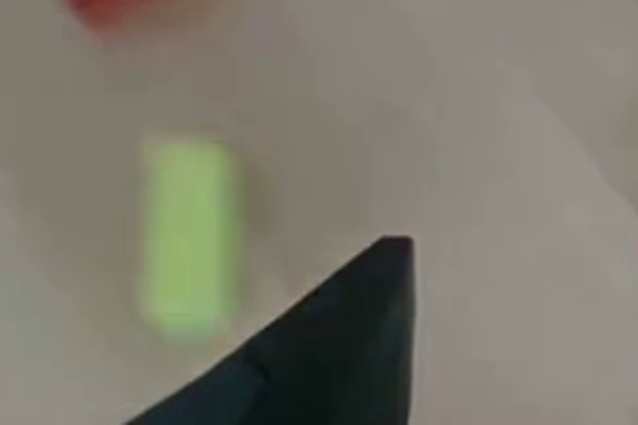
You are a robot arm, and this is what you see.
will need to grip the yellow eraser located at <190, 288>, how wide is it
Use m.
0.023
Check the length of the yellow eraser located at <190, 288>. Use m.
0.051
